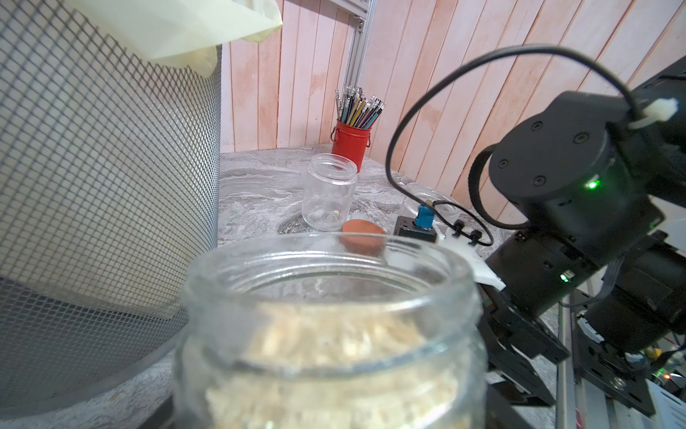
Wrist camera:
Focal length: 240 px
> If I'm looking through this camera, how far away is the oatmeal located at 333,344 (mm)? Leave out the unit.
56
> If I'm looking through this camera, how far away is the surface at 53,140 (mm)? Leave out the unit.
87
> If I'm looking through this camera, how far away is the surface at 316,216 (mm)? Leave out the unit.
390
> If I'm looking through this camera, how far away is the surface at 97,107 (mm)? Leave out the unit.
93
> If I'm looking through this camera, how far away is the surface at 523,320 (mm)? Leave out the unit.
174
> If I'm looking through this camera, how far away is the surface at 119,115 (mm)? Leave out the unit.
100
